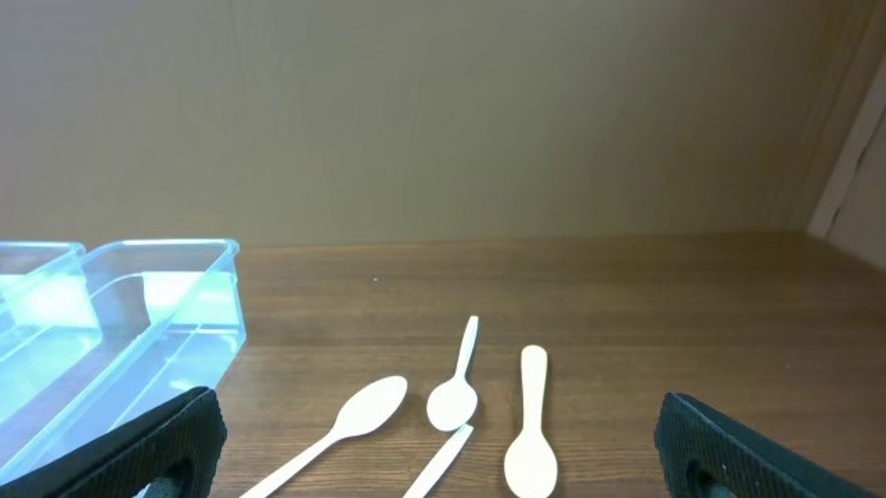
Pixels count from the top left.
(1) How much more must the gripper move forward for its fingers to be level with the white spoon located at column 370, row 407? A rough figure will do.
Solution: 191 mm
(2) Find the left/right offset of the white spoon located at column 370, row 407 relative to the tips of the gripper. A rough figure will do.
Solution: Left 54 mm
